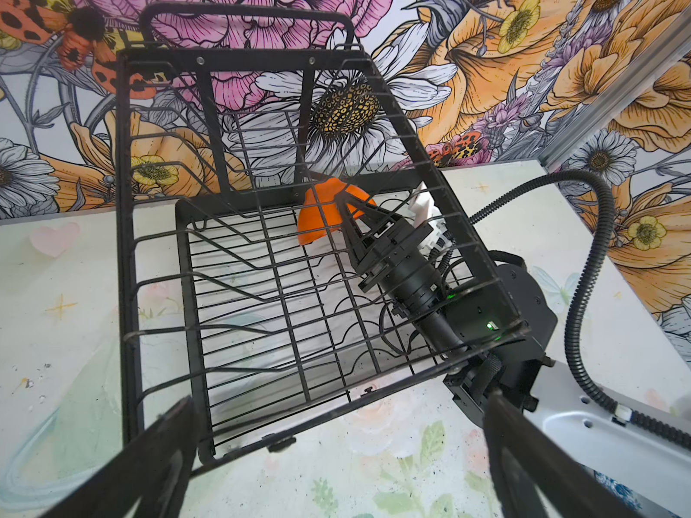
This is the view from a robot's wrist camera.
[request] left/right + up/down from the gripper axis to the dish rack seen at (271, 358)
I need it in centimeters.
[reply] 8.7 cm to the left, then 19.3 cm down
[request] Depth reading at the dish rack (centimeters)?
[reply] 36.8 cm
